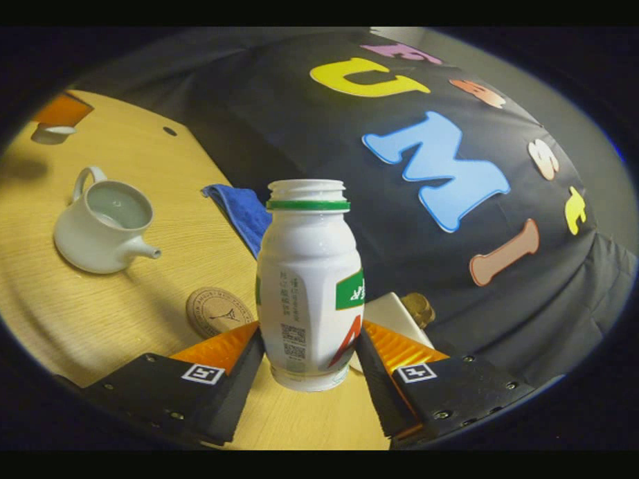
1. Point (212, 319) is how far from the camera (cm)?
16.8cm
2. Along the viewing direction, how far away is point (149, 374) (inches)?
2.1in
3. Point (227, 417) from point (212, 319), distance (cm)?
12.8cm
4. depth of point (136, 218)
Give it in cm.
13.7cm
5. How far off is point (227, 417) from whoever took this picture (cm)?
5.4cm
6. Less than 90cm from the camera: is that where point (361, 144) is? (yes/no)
yes
